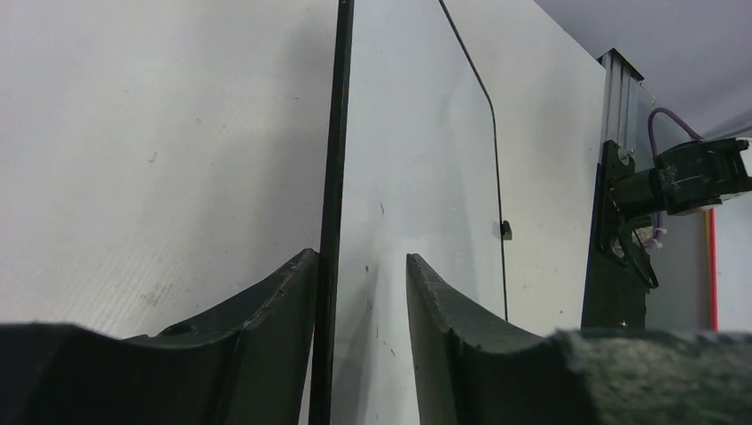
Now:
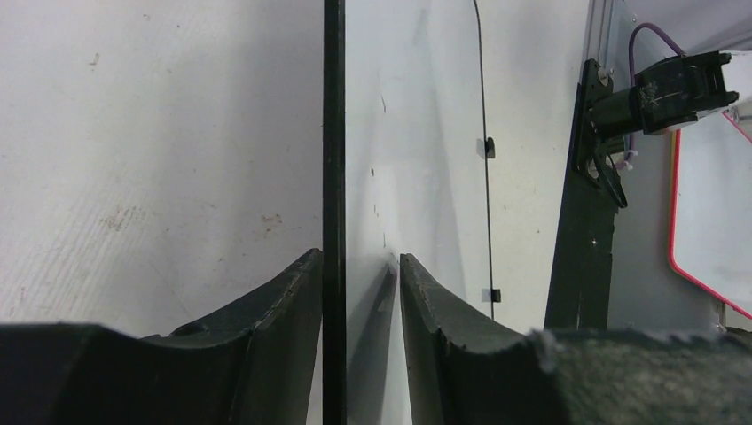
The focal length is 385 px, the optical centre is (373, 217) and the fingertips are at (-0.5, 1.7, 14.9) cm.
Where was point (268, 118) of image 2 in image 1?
[294, 203]
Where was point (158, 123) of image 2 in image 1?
[198, 209]
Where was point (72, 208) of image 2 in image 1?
[118, 285]
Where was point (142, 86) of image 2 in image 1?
[188, 177]
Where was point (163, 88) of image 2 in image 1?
[206, 178]
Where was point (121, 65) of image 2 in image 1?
[174, 161]
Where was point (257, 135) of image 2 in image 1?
[283, 219]
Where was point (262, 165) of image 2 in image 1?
[285, 245]
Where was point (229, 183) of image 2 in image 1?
[255, 263]
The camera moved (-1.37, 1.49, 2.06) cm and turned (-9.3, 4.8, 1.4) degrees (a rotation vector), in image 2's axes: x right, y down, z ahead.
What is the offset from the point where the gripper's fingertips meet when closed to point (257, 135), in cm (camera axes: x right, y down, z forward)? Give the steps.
Match in image 1: (283, 219)
Lens distortion: small
Without the rotation = (283, 219) rotated by (9.3, -4.8, -1.4) degrees = (246, 158)
Shift in y = 158 - 135 = 23 px
Pixels from centre = 158 - 217 = -59 px
Depth = (focal length * move down - pixels from centre * move ahead) / shift = (385 * 1.49 - (-59) * 2.06) / 23 = (573.65 - (-121.54)) / 23 = 695.19 / 23 = 30.2 cm
Right of the camera = (x - centre x) * depth / focal length = (257 - 373) * 30.2 / 385 = -9.1 cm
Down from the camera = (y - centre y) * depth / focal length = (135 - 217) * 30.2 / 385 = -6.4 cm
Offset = (right, down, depth) - fingertips = (-9.1, -6.4, 30.2) - (-0.5, 1.7, 14.9) = (-8.6, -8.1, 15.3) cm
If I closed now, would that point be between the fingertips? no
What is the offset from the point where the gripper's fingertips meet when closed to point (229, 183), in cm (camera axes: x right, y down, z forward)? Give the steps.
Match in image 1: (255, 263)
Lens distortion: small
Without the rotation = (255, 263) rotated by (9.3, -4.8, -1.4) degrees = (220, 204)
Shift in y = 204 - 183 = 21 px
Pixels from centre = 204 - 217 = -13 px
Depth = (focal length * move down - pixels from centre * move ahead) / shift = (385 * 1.49 - (-13) * 2.06) / 21 = (573.65 - (-26.78)) / 21 = 600.43 / 21 = 28.6 cm
Right of the camera = (x - centre x) * depth / focal length = (229 - 373) * 28.6 / 385 = -10.7 cm
Down from the camera = (y - centre y) * depth / focal length = (183 - 217) * 28.6 / 385 = -2.5 cm
Offset = (right, down, depth) - fingertips = (-10.7, -2.5, 28.6) - (-0.5, 1.7, 14.9) = (-10.2, -4.2, 13.7) cm
If I closed now, would that point be between the fingertips? no
